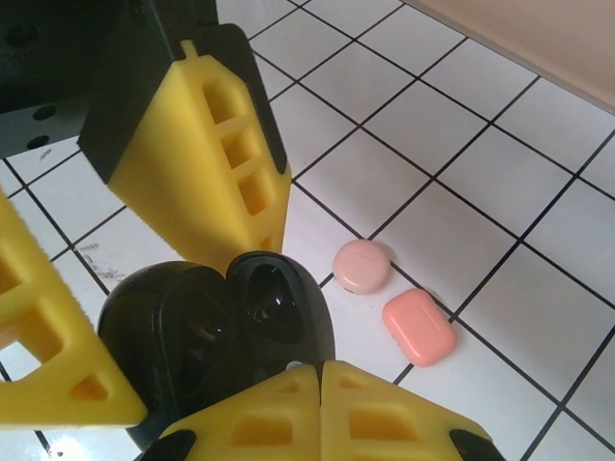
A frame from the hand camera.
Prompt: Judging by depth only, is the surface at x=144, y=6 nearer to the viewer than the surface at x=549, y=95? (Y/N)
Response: Y

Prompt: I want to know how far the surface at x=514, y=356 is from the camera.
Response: 324 millimetres

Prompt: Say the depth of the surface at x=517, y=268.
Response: 359 millimetres

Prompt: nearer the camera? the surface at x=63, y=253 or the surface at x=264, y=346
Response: The surface at x=264, y=346

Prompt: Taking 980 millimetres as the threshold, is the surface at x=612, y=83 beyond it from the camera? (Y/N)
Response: N

